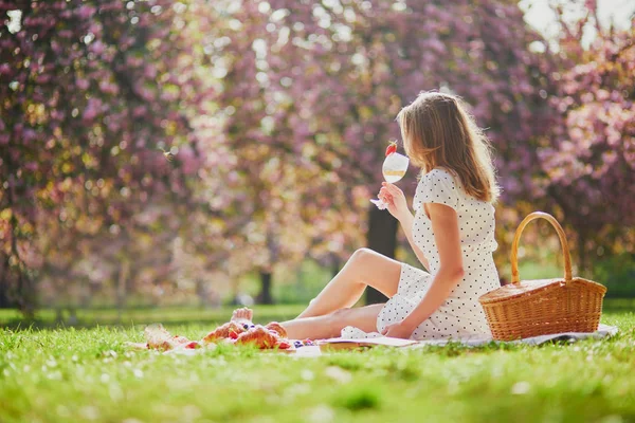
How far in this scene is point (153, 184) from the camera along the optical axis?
1016cm

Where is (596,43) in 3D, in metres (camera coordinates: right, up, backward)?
(3.87, 2.33, -10.77)

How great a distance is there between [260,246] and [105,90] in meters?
12.7

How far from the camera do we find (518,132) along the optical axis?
10805 millimetres

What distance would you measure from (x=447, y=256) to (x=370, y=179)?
6903mm

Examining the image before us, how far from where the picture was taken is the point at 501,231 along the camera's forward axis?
1243 cm

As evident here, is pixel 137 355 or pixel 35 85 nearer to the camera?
pixel 137 355

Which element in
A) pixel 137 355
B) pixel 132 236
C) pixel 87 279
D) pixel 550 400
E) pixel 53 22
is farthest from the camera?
pixel 87 279

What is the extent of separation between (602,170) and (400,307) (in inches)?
286

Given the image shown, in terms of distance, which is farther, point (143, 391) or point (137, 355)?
point (137, 355)

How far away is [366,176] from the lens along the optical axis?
36.2 ft

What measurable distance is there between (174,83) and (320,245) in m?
10.7

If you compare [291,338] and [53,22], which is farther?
[53,22]

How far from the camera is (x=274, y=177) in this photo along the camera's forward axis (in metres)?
13.3

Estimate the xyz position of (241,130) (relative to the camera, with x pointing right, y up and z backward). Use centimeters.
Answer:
(-113, 121, -1162)

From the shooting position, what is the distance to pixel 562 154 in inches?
419

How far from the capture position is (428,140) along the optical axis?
437 cm

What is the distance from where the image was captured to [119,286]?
23.9 metres

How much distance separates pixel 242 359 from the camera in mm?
3479

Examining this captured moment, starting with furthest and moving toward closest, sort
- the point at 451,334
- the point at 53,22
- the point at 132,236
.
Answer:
the point at 132,236
the point at 53,22
the point at 451,334

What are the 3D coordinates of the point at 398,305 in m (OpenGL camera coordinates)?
(0.47, -0.55, -4.54)

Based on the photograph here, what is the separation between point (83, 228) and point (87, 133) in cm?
786

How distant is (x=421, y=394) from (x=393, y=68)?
844 centimetres
